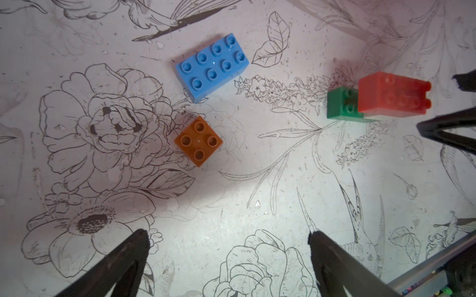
In the picture, does the path from the blue brick at 215,65 to the small orange-brown studded plastic brick at 199,141 go down or up?
Down
Which direction, right or left, takes the gripper farther from the blue brick at 215,65?
Right
Tell me if the fingertips are on the left or right side of the small orange-brown studded plastic brick at 199,141 as seen in the image.
Right
